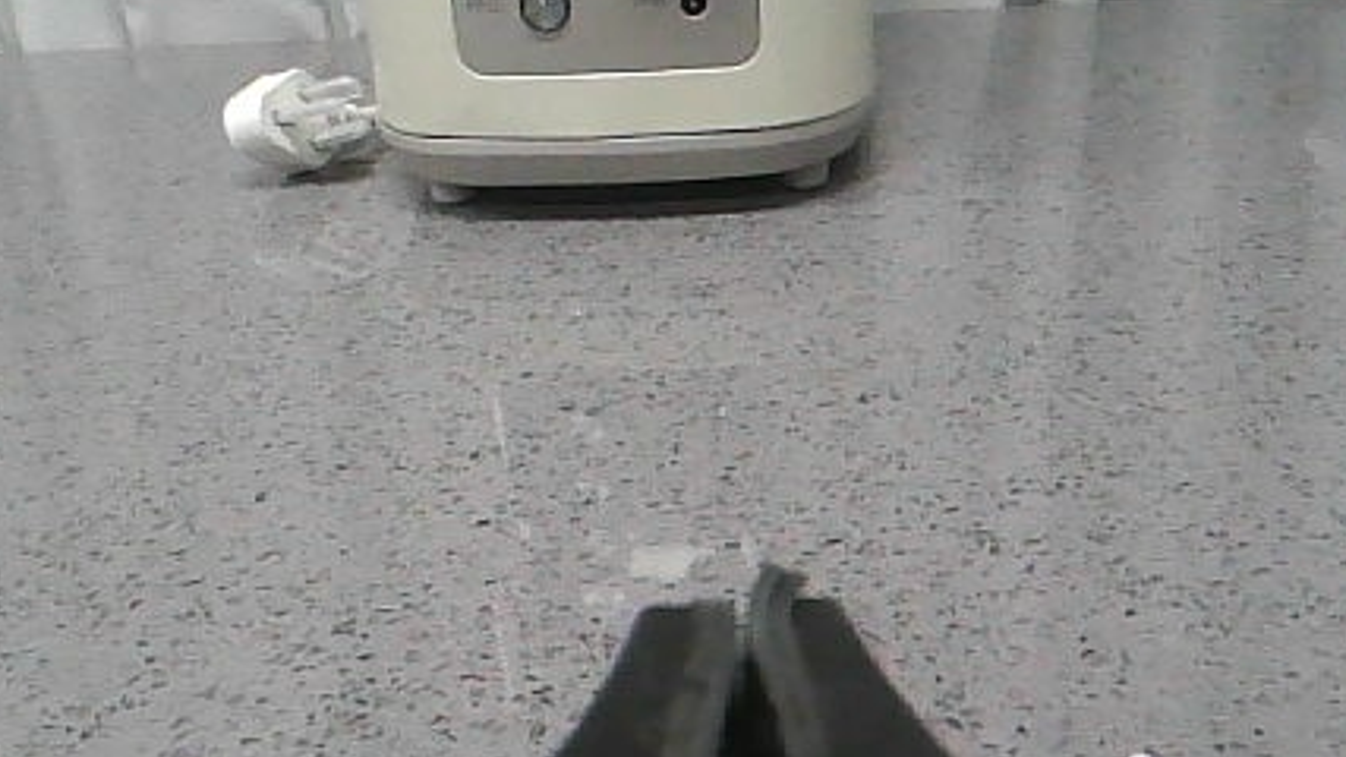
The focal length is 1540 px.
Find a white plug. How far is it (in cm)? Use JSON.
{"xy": [297, 124], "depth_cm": 48.5}
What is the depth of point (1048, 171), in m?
0.469
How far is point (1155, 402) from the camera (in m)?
0.329
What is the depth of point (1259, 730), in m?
0.232
